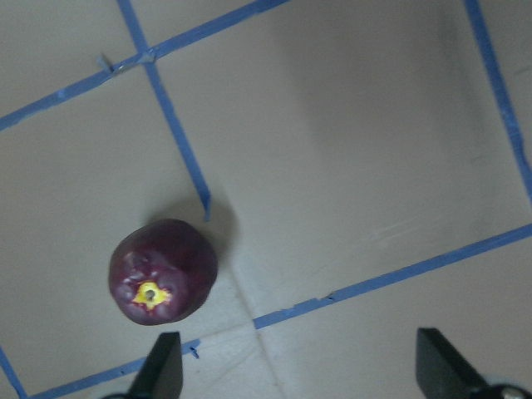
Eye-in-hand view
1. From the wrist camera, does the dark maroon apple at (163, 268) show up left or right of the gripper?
left
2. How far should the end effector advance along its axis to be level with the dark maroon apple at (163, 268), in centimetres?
9.9
